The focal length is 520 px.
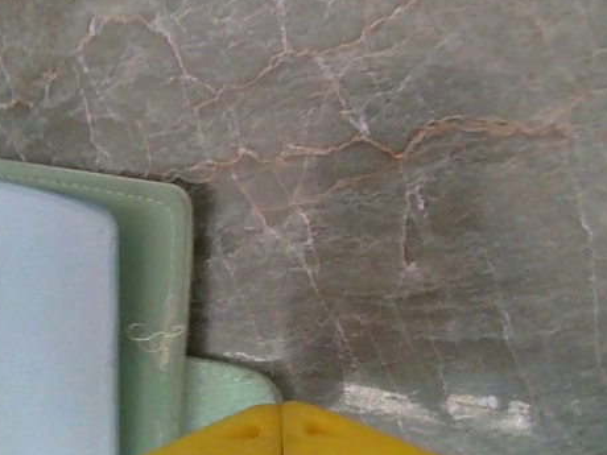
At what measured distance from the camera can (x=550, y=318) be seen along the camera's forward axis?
0.347 feet

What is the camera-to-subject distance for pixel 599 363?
0.106 metres

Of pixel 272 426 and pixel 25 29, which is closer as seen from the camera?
pixel 272 426

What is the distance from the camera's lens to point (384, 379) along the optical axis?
11.5 cm

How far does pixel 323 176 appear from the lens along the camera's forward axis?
4.31 inches

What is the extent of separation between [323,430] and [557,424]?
0.193ft

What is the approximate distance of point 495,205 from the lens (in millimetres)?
104

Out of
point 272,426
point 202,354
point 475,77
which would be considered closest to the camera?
point 272,426

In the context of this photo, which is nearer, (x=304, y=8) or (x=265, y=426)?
(x=265, y=426)

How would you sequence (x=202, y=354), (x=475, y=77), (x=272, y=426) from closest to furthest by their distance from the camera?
(x=272, y=426)
(x=475, y=77)
(x=202, y=354)

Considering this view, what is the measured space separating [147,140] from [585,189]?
91mm

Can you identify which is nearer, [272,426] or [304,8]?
[272,426]

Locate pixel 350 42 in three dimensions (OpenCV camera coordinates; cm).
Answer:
(0.9, -3.7, 10.3)

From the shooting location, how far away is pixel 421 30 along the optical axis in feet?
0.329

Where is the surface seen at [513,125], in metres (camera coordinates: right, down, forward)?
(0.040, -0.019, 0.100)

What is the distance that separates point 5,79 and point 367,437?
0.371 feet

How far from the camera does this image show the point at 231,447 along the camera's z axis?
7.3 centimetres

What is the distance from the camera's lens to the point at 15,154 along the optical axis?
123mm

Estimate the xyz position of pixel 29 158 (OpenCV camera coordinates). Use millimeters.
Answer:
(-67, -17, 123)

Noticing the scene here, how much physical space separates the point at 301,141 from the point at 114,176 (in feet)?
0.148

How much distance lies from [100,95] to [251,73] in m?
0.036

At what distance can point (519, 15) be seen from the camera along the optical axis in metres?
0.097

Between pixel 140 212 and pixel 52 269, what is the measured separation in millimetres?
24
